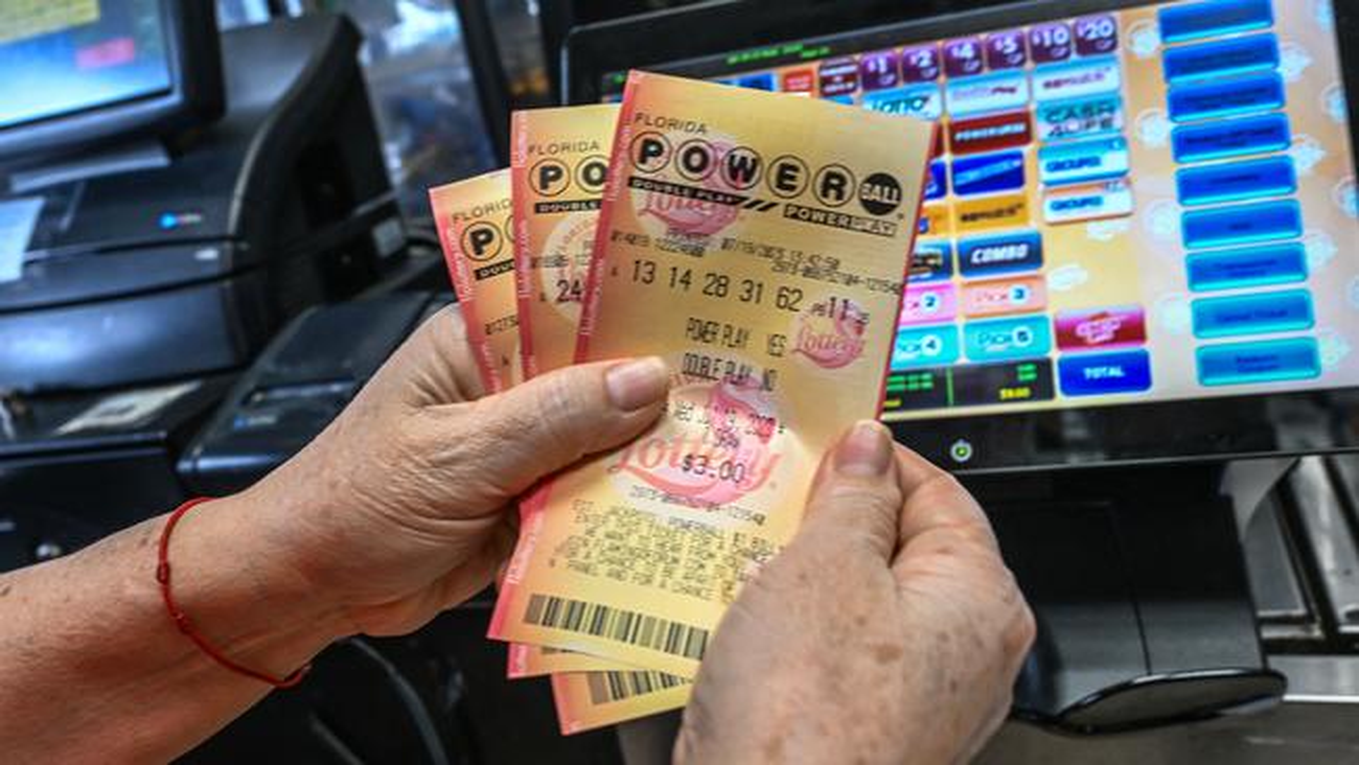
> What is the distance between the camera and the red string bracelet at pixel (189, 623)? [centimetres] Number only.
38.7
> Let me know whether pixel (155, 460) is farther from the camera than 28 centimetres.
yep
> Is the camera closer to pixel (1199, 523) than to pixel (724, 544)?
nope
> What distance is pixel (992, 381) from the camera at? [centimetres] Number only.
41.9
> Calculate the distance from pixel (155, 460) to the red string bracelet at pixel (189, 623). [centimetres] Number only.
11.6
